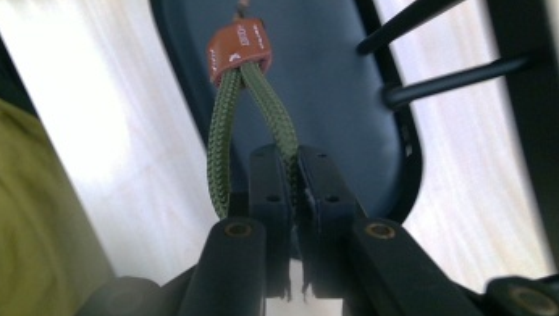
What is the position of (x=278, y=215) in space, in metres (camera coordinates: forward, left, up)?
(0.078, 0.000, -0.013)

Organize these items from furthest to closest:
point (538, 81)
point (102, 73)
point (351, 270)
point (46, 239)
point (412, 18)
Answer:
point (46, 239) → point (102, 73) → point (412, 18) → point (538, 81) → point (351, 270)

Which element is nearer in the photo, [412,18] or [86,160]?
[412,18]

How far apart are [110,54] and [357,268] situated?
0.281 metres

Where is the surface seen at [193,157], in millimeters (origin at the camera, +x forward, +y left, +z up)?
(295, 74, 1)

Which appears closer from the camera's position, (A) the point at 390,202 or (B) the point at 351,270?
(B) the point at 351,270

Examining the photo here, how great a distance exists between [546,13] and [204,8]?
0.236m

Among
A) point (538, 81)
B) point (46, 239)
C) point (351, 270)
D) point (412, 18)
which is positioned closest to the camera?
point (351, 270)

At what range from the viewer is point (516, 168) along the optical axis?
30.2 cm

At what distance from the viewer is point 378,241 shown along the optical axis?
0.069 m

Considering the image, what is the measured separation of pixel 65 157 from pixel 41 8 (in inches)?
4.88

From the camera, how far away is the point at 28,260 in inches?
13.15

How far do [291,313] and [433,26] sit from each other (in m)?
0.273

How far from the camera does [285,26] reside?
0.278m

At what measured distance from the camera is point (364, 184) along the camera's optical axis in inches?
11.75

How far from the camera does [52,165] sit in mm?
342

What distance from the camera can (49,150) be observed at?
344mm

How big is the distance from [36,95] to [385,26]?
0.916ft

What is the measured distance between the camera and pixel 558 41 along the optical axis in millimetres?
95

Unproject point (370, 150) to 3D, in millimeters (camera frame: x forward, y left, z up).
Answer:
(294, -74, 6)

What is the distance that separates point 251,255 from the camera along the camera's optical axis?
6.4 centimetres

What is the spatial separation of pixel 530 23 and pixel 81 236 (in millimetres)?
393

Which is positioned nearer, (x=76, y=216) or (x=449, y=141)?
(x=449, y=141)
